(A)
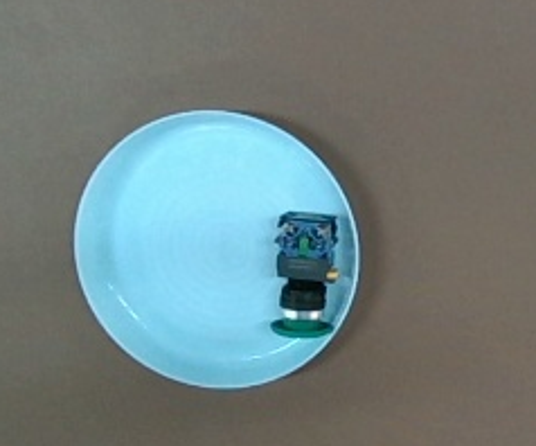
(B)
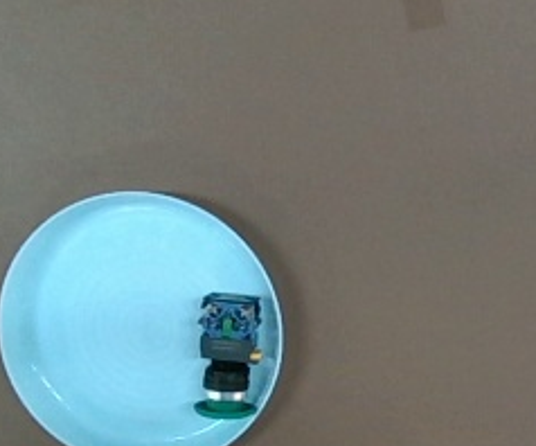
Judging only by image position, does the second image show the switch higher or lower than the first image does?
lower
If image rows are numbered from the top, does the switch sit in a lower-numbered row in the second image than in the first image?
no
